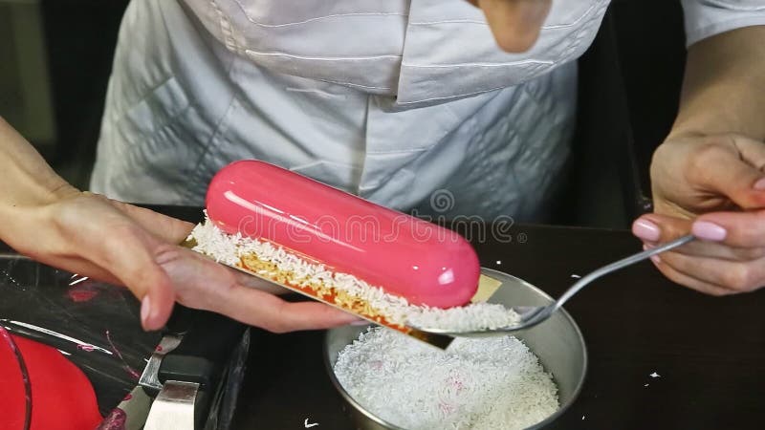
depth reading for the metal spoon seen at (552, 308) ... 27.8 in.
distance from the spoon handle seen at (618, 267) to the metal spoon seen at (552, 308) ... 1.8 in.
